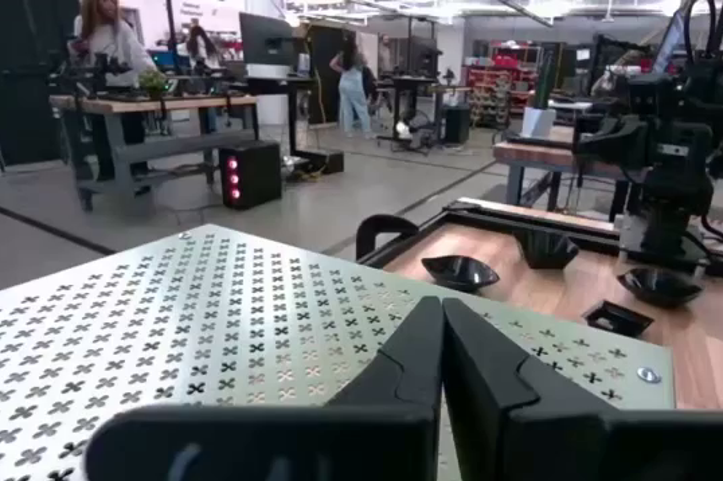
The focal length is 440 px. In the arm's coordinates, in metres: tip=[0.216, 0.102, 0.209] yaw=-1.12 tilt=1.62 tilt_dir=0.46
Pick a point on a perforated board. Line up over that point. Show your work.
Perforated board: pixel (214, 317)
Where the gripper would land: below the picture
Error right in the picture ≈ -0.104 m
Error up in the picture ≈ 0.093 m
Picture right, in the arm's axes = (cos(yaw), sin(yaw)) = (cos(-1.12), sin(-1.12)) = (0.436, -0.900)
Picture up, in the arm's axes = (-sin(yaw), cos(yaw)) = (0.900, 0.436)
Move = error right * picture right + error up * picture up = -0.104 * (0.436, -0.900) + 0.093 * (0.900, 0.436) = (0.038, 0.134) m
Goal = tip + move = (0.216, 0.102) + (0.038, 0.134) = (0.254, 0.236) m
Length of the move = sqrt(0.038^2 + 0.134^2) = 0.139 m
Lined up before the move (within 0.02 m)? 0.139 >= 0.02, so no
